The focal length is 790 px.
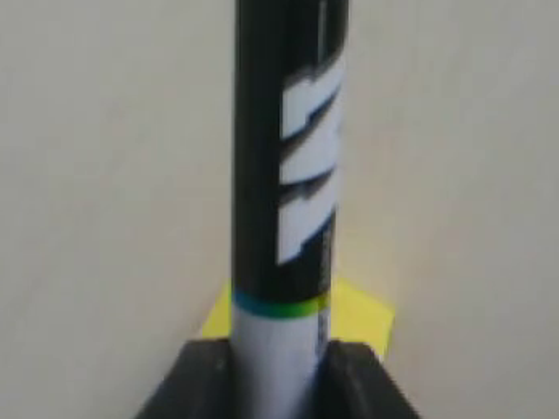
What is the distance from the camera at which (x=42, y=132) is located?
1.119 ft

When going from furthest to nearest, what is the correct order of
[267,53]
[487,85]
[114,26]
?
1. [114,26]
2. [487,85]
3. [267,53]

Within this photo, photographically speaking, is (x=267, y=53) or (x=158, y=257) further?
(x=158, y=257)

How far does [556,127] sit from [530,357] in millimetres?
90

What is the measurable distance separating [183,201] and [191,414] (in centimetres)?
24.3

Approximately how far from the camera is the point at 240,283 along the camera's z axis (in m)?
0.106

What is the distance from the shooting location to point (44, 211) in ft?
1.146

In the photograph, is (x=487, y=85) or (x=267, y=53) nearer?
(x=267, y=53)

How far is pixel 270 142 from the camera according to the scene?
0.096 metres

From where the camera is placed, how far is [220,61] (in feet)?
1.035

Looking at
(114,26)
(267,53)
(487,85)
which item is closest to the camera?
(267,53)

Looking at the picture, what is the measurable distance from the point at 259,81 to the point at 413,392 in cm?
25.5

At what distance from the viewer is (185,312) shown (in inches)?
13.50

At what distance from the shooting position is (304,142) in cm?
9.6

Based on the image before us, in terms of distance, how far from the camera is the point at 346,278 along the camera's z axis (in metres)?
0.323

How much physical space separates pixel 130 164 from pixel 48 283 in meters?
0.070

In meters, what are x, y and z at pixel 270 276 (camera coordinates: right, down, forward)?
(-0.001, 0.009, 0.102)

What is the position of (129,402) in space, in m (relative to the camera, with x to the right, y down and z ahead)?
(-0.068, 0.087, 0.360)

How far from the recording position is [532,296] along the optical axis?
306 mm

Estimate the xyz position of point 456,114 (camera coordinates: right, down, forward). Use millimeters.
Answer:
(67, -36, 298)

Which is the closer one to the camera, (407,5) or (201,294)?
(407,5)

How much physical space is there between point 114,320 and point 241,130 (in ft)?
0.880
